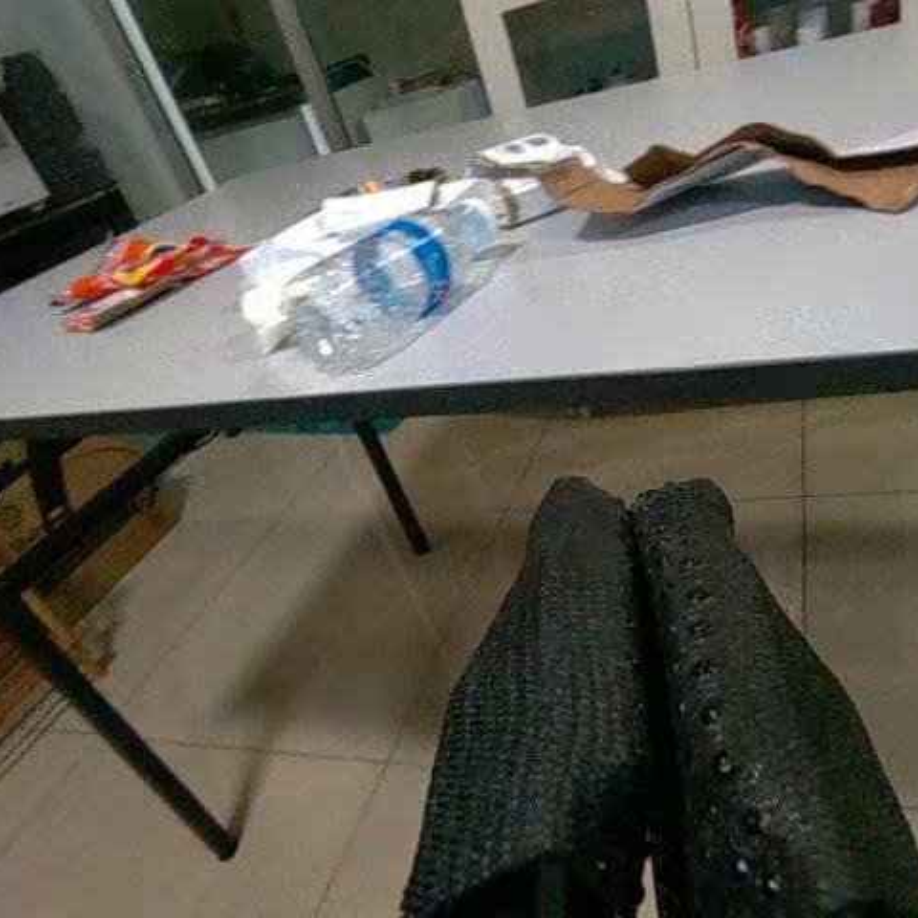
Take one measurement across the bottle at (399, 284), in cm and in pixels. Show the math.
True span ~ 5.9 cm
Edge pixels: (369, 232), (425, 328)
Apparent span = sqrt((425 - 369)**2 + (328 - 232)**2) = 111 px
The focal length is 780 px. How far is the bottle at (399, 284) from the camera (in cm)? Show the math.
Depth = focal length * true span / apparent span = 780 * 5.9 / 111 = 41.5 cm
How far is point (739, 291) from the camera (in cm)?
35.7
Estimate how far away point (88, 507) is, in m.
0.881
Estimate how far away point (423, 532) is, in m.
1.413
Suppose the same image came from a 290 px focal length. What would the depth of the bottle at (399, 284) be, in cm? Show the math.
Depth = focal length * true span / apparent span = 290 * 5.9 / 111 = 15.4 cm
